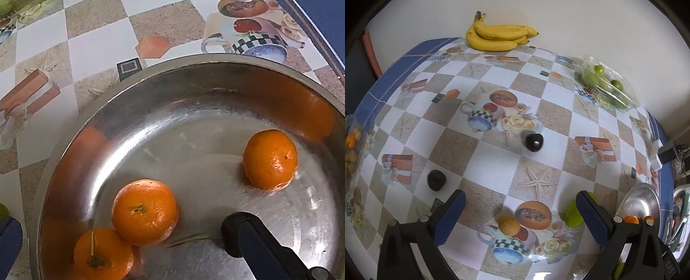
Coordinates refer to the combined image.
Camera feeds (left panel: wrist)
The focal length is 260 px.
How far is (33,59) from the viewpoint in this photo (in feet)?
0.76

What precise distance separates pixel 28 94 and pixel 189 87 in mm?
153

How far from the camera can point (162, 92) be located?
0.571 ft

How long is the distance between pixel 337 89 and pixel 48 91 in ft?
0.84

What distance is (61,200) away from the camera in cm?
15.4

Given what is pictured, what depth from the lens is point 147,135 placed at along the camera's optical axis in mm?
182

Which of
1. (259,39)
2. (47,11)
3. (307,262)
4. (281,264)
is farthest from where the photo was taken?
(47,11)

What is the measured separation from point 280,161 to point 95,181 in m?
0.12

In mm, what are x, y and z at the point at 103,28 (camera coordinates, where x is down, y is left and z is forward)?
(-111, 65, 232)

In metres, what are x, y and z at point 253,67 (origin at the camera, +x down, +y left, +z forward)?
(-0.048, -0.056, 0.164)

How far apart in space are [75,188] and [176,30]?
161 millimetres

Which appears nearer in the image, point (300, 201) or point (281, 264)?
point (281, 264)

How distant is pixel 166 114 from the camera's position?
0.18 metres

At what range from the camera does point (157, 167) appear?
0.18 m

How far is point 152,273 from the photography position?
0.15 meters

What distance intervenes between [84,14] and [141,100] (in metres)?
0.15

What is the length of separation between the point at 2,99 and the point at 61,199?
5.68 inches

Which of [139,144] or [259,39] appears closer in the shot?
[139,144]

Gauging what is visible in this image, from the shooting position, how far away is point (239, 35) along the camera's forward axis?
210mm

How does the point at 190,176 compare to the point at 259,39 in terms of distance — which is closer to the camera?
the point at 190,176

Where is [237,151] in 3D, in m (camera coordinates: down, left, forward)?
(0.008, -0.045, 0.174)

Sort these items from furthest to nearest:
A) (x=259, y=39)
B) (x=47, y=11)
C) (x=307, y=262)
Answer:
1. (x=47, y=11)
2. (x=259, y=39)
3. (x=307, y=262)

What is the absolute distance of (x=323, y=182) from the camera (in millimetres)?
157
